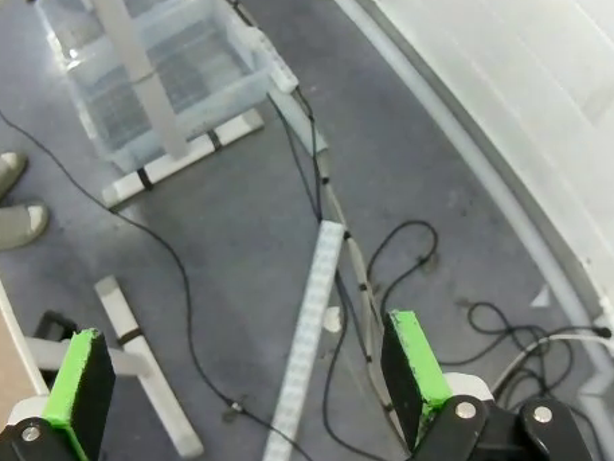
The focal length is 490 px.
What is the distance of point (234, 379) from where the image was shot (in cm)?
118.0

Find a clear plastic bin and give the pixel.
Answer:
[156,61]

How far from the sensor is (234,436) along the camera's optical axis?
3.734 feet

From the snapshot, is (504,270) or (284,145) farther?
(284,145)

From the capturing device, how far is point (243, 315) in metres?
1.227

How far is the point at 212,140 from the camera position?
1336mm

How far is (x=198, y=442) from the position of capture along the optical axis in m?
1.106

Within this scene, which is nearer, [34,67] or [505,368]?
[505,368]

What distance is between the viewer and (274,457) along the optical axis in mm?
1114

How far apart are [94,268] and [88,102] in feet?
1.593

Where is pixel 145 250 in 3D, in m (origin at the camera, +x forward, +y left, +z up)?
(1.270, 0.433, -0.057)

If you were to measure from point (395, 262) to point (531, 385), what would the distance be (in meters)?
0.504

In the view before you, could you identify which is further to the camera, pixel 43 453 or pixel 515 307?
pixel 515 307

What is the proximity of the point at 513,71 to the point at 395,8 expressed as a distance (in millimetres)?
474

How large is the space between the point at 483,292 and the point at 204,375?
753 mm

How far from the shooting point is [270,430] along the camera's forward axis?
1139 mm

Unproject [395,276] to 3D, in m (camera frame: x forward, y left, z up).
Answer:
(1.257, -0.231, -0.119)

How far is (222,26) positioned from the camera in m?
1.404
